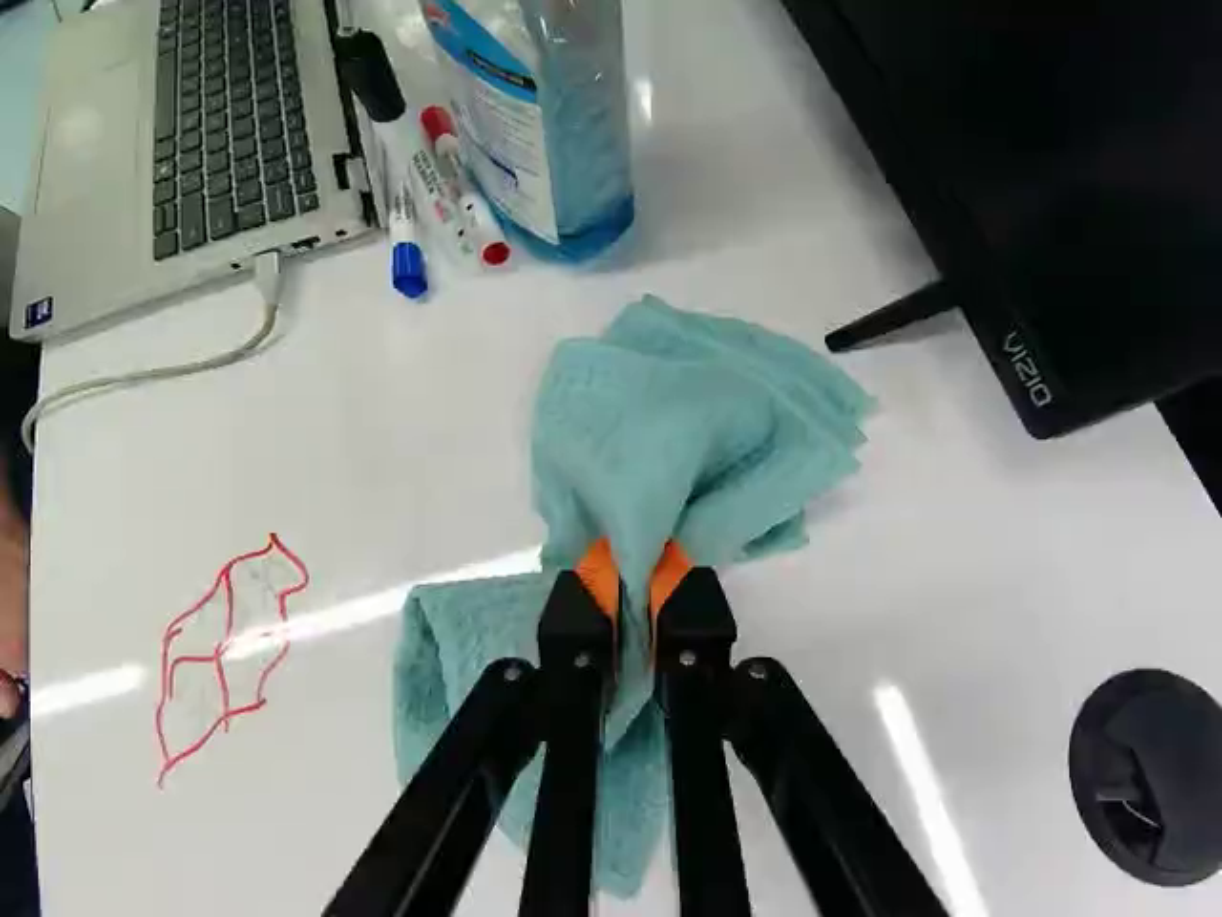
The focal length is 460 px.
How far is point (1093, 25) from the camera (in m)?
0.13
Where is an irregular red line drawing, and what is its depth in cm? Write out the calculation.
Location: (222, 583)
Opposite edges: (157, 725), (306, 570)
Span in the image = sqrt((306 - 157)^2 + (725 - 570)^2) = 215 px
Physical span: about 9.7 cm
Depth = focal length * physical span / span in the image = 460 * 9.7 / 215 = 20.8 cm
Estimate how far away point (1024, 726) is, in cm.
19.8
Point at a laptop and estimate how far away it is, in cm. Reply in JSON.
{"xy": [201, 138], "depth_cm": 28.4}
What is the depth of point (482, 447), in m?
0.24
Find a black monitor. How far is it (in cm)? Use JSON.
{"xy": [1041, 134], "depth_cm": 15.7}
